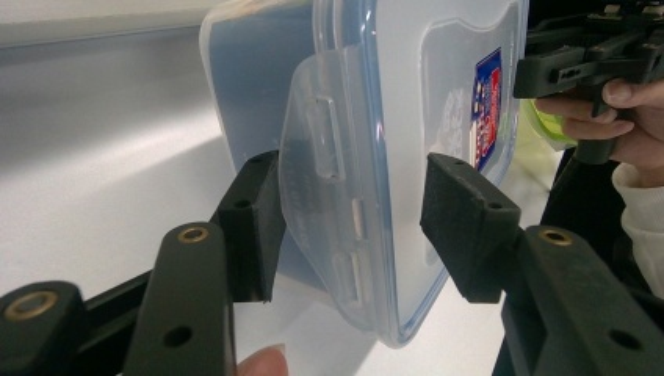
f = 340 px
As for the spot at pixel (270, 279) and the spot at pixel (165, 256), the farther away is the spot at pixel (270, 279).
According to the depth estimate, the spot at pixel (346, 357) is 15.9 cm from the camera.
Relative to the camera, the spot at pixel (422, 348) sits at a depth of 18.7 cm.
